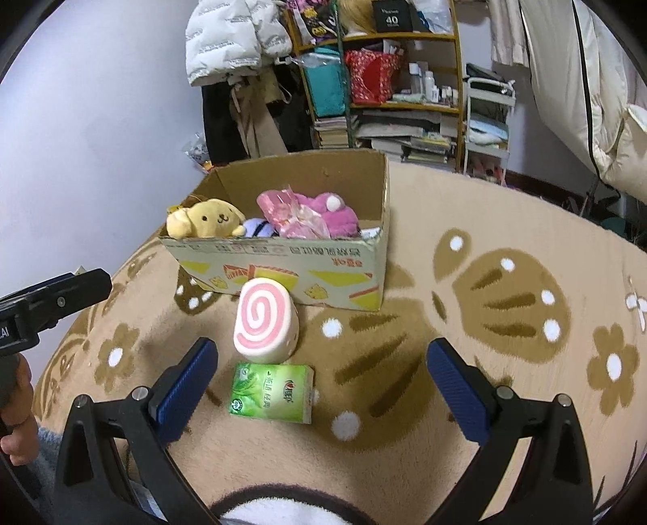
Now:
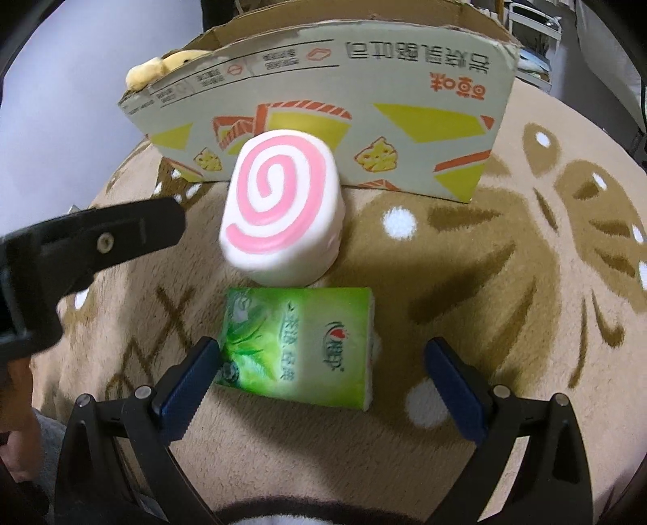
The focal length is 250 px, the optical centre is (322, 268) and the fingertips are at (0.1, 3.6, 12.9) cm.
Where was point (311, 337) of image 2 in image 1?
[278, 387]
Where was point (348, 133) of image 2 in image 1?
[298, 282]
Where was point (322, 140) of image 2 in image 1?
[284, 286]
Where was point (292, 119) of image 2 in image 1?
[268, 273]
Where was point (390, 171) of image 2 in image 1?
[325, 299]
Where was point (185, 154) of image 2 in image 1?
[204, 276]
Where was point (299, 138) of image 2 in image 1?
[272, 285]
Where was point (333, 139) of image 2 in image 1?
[290, 284]
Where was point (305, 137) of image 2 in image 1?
[275, 284]
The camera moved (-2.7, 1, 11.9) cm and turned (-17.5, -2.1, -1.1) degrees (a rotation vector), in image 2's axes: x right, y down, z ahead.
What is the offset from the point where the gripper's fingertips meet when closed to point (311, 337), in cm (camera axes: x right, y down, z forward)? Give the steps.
Same point in image 1: (278, 387)
Lens distortion: too large to triangulate
Depth by eye ≈ 10.1 cm
Right of the camera = (x - centre x) × depth / focal length = (311 - 322) × 10.1 / 250 = -0.4 cm
Down from the camera = (y - centre y) × depth / focal length = (337 - 268) × 10.1 / 250 = 2.8 cm
Offset = (right, down, depth) - fingertips = (-0.4, 2.8, 10.1) - (0.1, 3.6, 12.9) = (-0.5, -0.8, -2.8) cm
Between the fingers? maybe
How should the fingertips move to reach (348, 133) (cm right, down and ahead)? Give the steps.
Same point in image 1: (298, 282)
Lens distortion: too large to triangulate
Depth by eye ≈ 11.6 cm
Right of the camera ≈ 1.4 cm
Down from the camera ≈ -7.0 cm
Offset = (right, down, depth) - fingertips = (1.4, -7.0, 11.6) - (0.1, 3.6, 12.9) = (1.3, -10.6, -1.3) cm
Between the fingers? no
